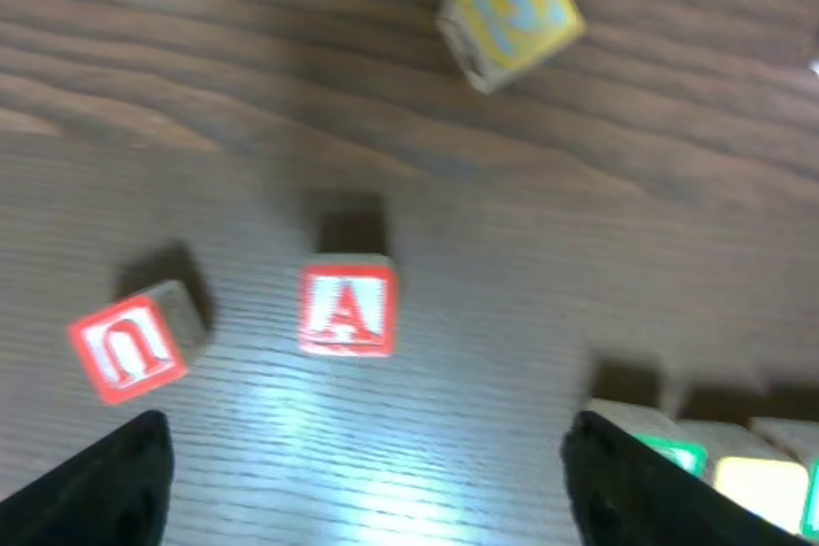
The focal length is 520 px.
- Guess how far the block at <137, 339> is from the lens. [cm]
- The block at <137, 339> lies at roughly 17.2 centimeters from the camera.
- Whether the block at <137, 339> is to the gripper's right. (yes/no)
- No
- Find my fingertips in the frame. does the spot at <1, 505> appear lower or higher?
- In the frame, the spot at <1, 505> appears lower than the fingertips.
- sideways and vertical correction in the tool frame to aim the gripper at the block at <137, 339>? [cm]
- The alignment correction needed for the block at <137, 339> in the gripper's frame is 7.4 centimeters left and 2.8 centimeters down.
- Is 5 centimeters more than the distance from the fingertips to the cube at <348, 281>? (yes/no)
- No
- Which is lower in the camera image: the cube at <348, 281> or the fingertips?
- The fingertips are lower in the camera image.
